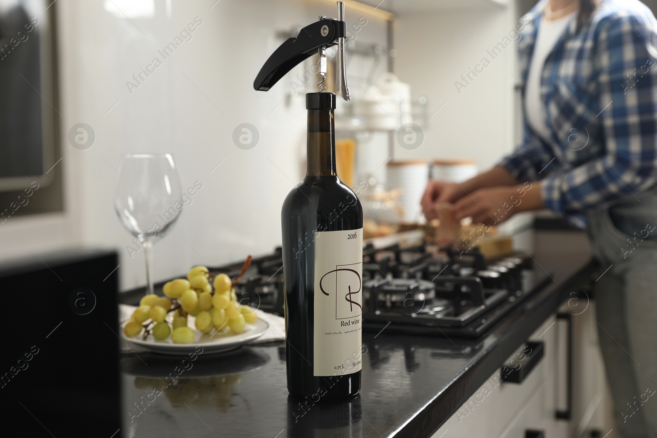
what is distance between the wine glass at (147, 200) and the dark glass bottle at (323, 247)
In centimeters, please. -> Around 47.8 cm.
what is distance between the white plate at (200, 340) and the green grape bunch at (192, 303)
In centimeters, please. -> Around 4.8 cm.
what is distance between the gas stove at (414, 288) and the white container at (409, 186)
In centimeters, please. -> Around 111.2 cm.
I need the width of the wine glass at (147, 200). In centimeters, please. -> 9.7 cm, roughly.
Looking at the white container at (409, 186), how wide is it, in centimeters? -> I'd estimate 9.4 cm.
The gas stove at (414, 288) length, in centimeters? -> Looks like 50.2 cm.
